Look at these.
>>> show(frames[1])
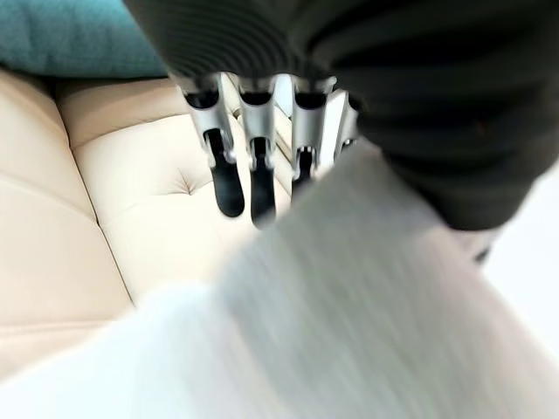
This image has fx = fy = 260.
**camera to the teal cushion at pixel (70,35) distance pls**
46.9 centimeters

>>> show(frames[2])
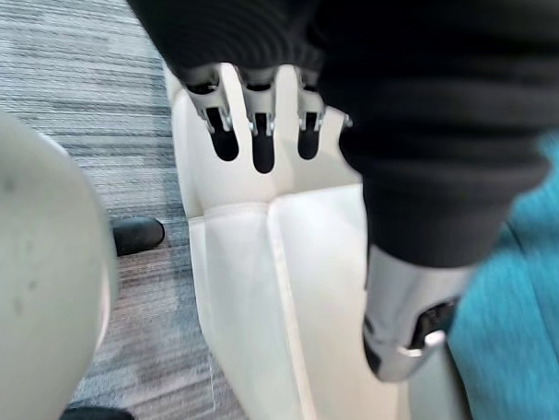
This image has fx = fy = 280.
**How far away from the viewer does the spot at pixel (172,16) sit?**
6.9 centimeters

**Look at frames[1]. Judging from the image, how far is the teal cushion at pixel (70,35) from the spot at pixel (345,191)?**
64.9 centimeters

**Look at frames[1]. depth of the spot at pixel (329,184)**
7.6 centimeters

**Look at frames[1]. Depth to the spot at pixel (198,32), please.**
6.7 centimeters

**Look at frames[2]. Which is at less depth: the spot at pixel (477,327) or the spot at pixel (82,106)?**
the spot at pixel (477,327)

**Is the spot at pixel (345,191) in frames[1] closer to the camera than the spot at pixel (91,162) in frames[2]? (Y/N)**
Y

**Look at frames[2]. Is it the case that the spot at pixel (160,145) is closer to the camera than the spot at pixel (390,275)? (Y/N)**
N

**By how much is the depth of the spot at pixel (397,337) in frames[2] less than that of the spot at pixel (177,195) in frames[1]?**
44.8 centimeters

